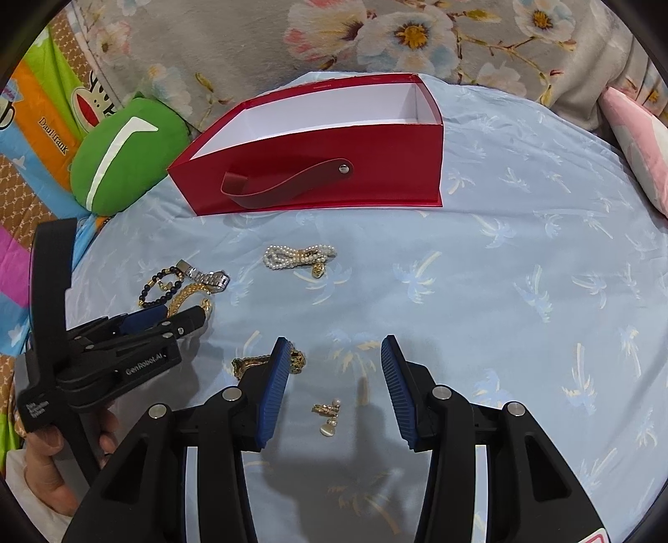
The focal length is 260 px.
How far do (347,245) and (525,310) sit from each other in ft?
0.538

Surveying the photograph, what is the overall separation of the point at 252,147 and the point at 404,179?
156 millimetres

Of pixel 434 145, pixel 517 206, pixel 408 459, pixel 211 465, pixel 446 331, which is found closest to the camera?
pixel 211 465

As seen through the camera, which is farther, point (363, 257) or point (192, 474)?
point (363, 257)

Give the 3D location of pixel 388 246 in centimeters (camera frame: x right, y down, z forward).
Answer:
(4.7, -3.0, 22.4)

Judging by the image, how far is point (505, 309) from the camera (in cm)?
16.8

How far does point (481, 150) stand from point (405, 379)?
0.373 metres

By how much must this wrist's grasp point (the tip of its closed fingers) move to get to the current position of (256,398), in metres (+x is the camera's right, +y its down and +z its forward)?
(-0.027, 0.002, -0.053)

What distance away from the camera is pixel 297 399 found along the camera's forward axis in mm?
162

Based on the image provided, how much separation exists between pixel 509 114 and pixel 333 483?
58.4 cm

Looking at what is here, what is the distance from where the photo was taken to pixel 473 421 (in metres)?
0.061

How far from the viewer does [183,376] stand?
0.607ft

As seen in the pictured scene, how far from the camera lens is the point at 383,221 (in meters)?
0.241

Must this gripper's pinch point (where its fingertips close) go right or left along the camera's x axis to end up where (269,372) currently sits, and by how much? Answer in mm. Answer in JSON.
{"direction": "left", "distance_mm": 26}

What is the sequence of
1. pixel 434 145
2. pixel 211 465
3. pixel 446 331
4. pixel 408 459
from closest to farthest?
pixel 211 465, pixel 408 459, pixel 446 331, pixel 434 145

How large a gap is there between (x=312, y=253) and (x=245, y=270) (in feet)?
0.235

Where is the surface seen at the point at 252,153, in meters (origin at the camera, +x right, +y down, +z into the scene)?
(-0.085, -0.131, 0.232)

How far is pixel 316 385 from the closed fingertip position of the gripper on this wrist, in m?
0.052

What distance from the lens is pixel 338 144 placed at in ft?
0.704

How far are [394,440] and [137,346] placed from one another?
0.167 m

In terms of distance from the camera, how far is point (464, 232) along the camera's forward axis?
0.217 meters

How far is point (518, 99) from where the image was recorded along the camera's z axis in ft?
1.143

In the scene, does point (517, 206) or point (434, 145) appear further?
point (517, 206)

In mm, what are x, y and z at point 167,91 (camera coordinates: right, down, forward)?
(-421, -476, 411)

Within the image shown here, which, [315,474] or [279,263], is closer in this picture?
[315,474]

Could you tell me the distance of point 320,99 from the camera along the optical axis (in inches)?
14.66

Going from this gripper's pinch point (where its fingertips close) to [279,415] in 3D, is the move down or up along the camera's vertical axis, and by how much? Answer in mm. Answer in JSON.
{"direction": "down", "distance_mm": 55}
